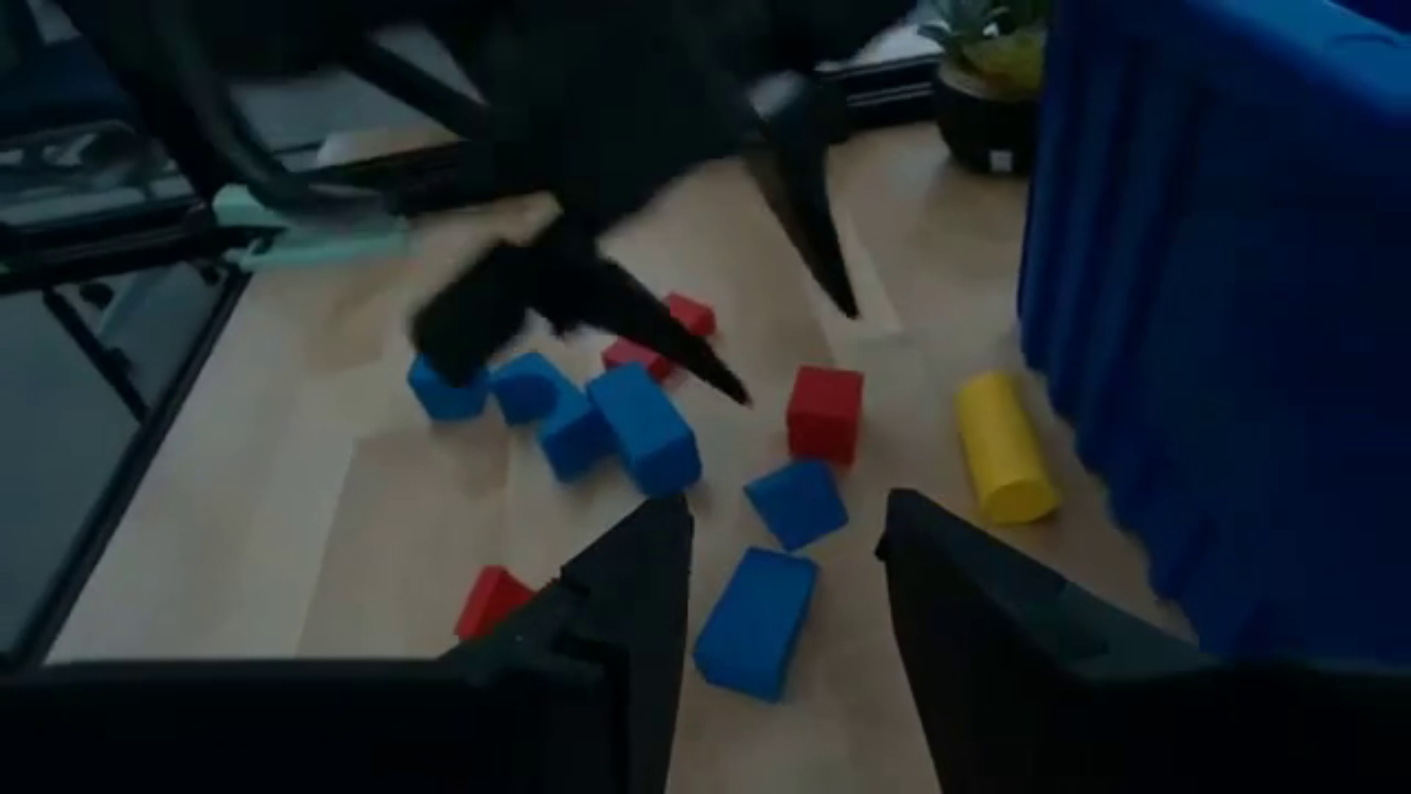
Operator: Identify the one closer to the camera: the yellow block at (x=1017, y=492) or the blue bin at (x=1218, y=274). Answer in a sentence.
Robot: In this photo, of the yellow block at (x=1017, y=492) and the blue bin at (x=1218, y=274), the one closer to the camera is the blue bin.
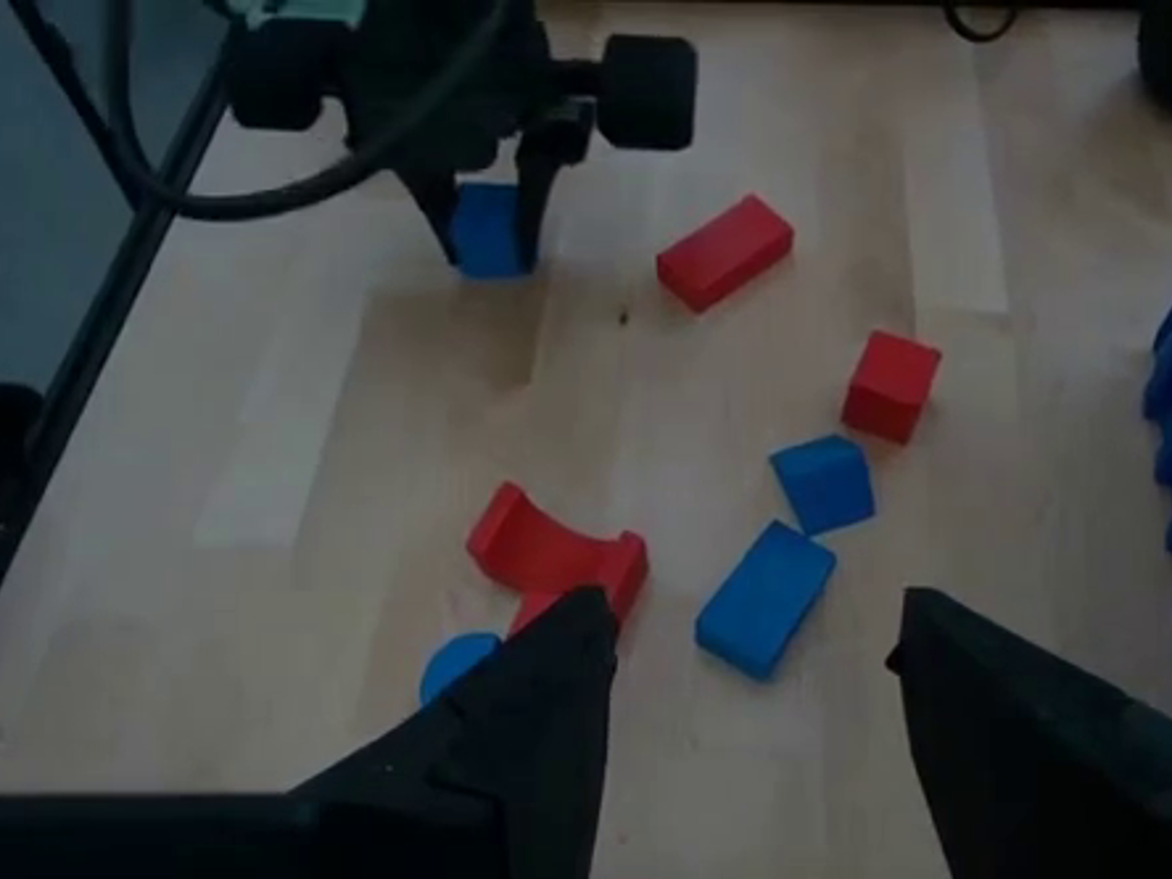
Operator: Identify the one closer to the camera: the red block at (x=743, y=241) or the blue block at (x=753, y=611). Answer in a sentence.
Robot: In this photo, of the red block at (x=743, y=241) and the blue block at (x=753, y=611), the one closer to the camera is the blue block.
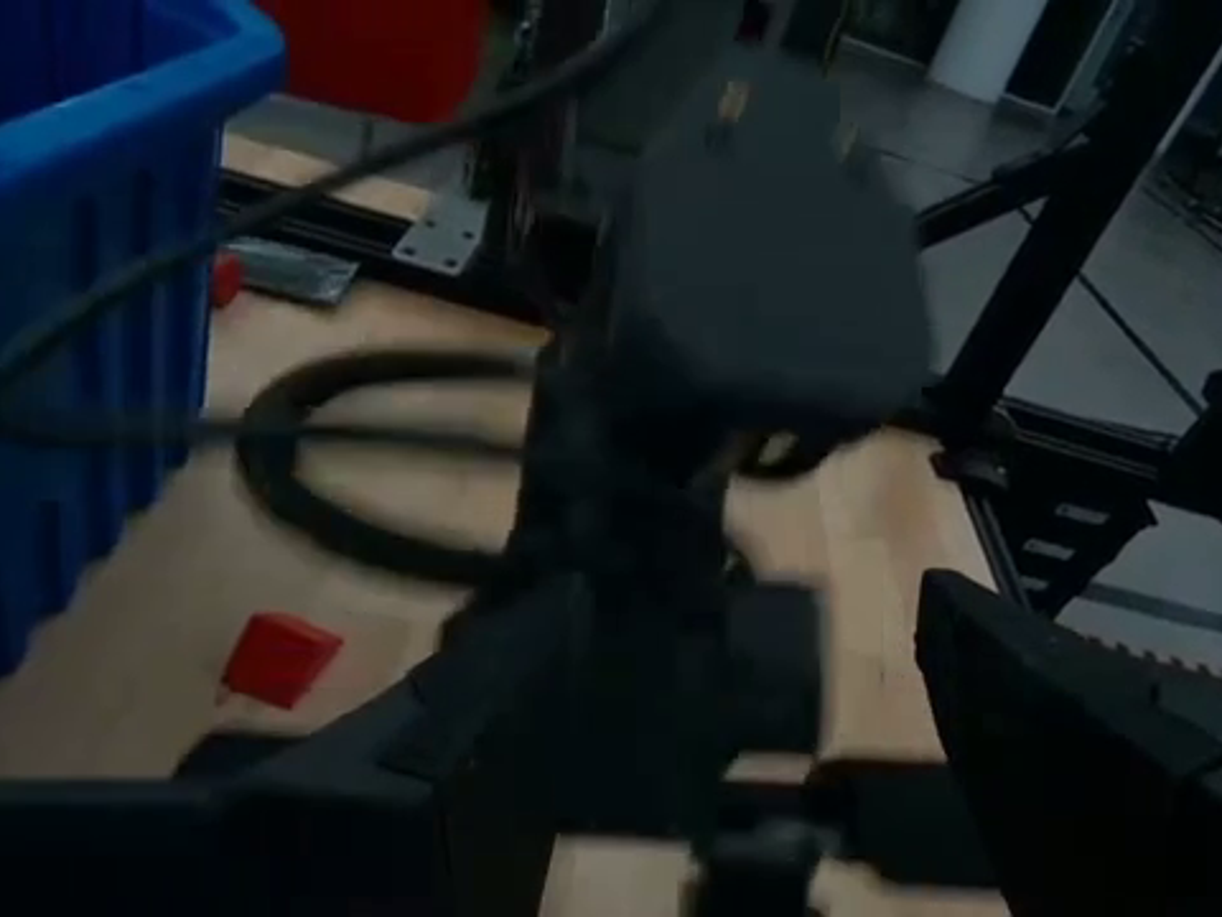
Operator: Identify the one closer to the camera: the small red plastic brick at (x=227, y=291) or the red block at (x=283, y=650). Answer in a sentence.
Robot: In this photo, of the small red plastic brick at (x=227, y=291) and the red block at (x=283, y=650), the one closer to the camera is the red block.
